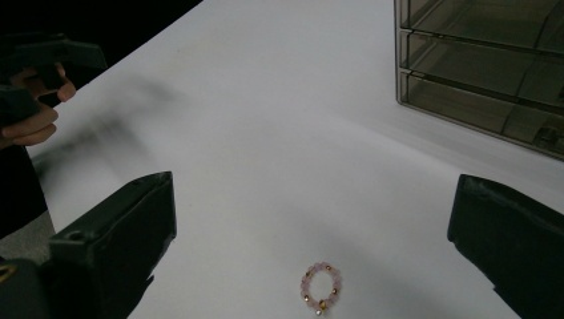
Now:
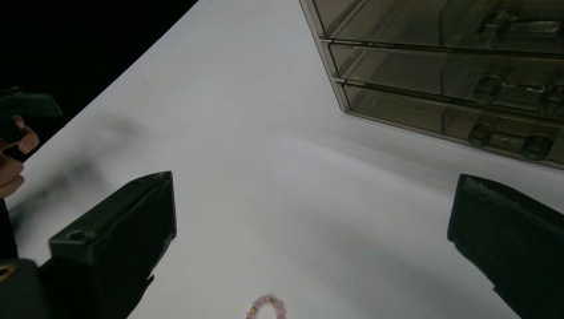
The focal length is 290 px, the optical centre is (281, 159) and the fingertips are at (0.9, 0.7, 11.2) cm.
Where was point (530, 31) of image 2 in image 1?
out of view
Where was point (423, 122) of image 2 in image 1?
[483, 121]
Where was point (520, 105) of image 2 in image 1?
out of view
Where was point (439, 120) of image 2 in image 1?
[502, 120]
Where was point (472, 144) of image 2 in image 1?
[535, 147]
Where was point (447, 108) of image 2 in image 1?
[514, 109]
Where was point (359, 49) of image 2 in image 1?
[431, 40]
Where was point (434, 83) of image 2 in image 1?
[509, 83]
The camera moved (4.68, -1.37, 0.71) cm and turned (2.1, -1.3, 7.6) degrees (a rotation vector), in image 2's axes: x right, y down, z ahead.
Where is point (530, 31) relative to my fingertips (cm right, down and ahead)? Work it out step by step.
Same point in image 1: out of view, so can't triangulate
Depth by eye: about 11.2 cm
Right of the camera = (x - centre x) * depth / focal length = (530 - 281) * 11.2 / 290 = 9.6 cm
Down from the camera = (y - centre y) * depth / focal length = (31 - 159) * 11.2 / 290 = -4.9 cm
Offset = (right, down, depth) - fingertips = (9.6, -4.9, 11.2) - (0.9, 0.7, 11.2) = (8.7, -5.6, 0.0) cm
Would closing now pinch that exact spot? no
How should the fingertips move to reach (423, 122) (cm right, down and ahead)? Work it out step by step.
Same point in image 1: (483, 121)
Lens distortion: small
Without the rotation = (483, 121) rotated by (-2.1, 1.3, -7.6) degrees = (485, 104)
Shift in x = 485 - 423 = 62 px
Pixels from centre = 485 - 281 = 204 px
Depth = (focal length * move right - pixels from centre * move ahead) / shift = (290 * 4.68 - 204 * 0.71) / 62 = (1357.2 - 144.84) / 62 = 1212.36 / 62 = 19.6 cm
Right of the camera = (x - centre x) * depth / focal length = (423 - 281) * 19.6 / 290 = 9.6 cm
Down from the camera = (y - centre y) * depth / focal length = (122 - 159) * 19.6 / 290 = -2.5 cm
Offset = (right, down, depth) - fingertips = (9.6, -2.5, 19.6) - (0.9, 0.7, 11.2) = (8.7, -3.2, 8.4) cm
Would closing now pinch that exact spot? no
